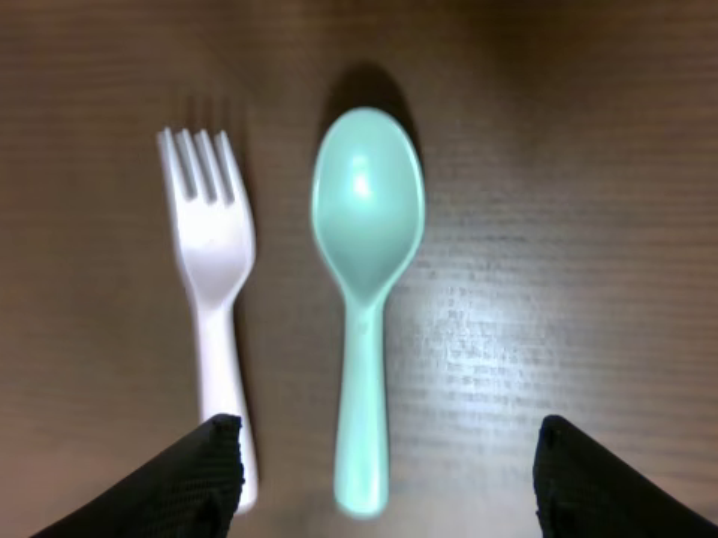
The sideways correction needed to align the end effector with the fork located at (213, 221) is 50 millimeters left.
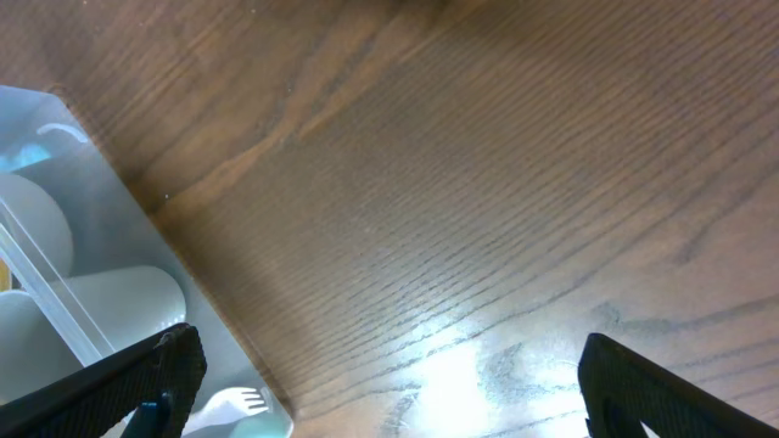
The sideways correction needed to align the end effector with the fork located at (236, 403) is 113 millimeters left.
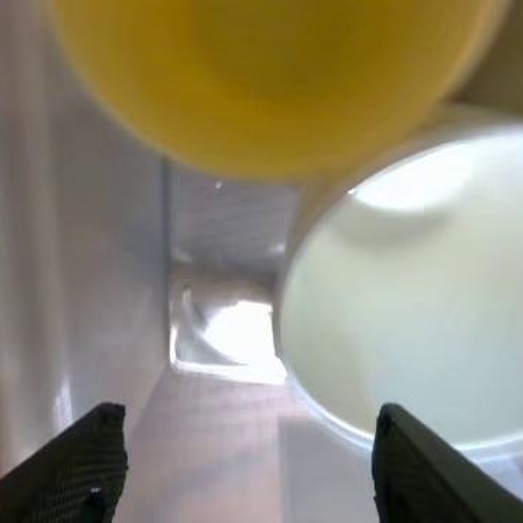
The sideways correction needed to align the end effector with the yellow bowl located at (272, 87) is 11 millimeters right.
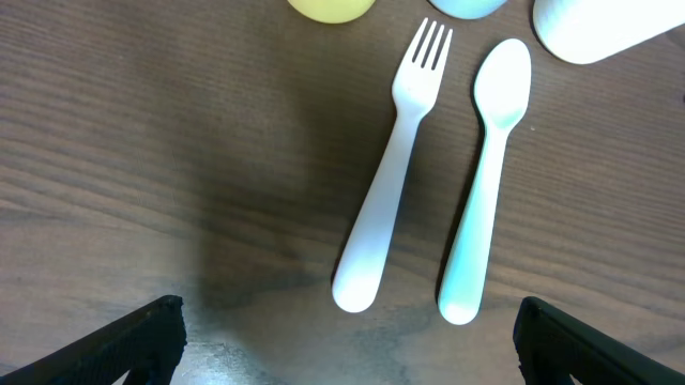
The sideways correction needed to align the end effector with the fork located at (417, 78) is 41 millimeters right.
